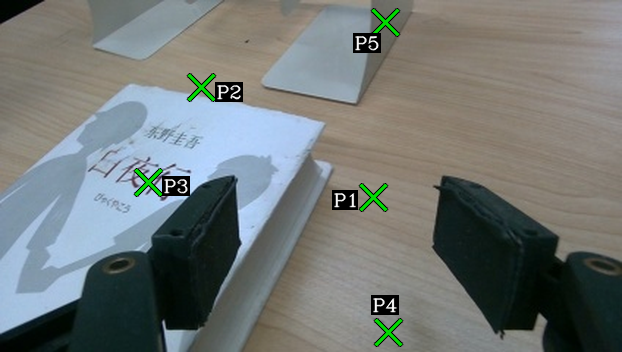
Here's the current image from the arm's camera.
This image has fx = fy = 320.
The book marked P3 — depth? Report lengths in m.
0.152 m
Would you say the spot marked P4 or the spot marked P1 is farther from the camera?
the spot marked P1
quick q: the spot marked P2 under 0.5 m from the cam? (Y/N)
Y
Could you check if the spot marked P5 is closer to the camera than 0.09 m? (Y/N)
N
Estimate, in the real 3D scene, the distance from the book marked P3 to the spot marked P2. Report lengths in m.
0.137 m
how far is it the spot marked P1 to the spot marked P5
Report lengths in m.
0.128 m
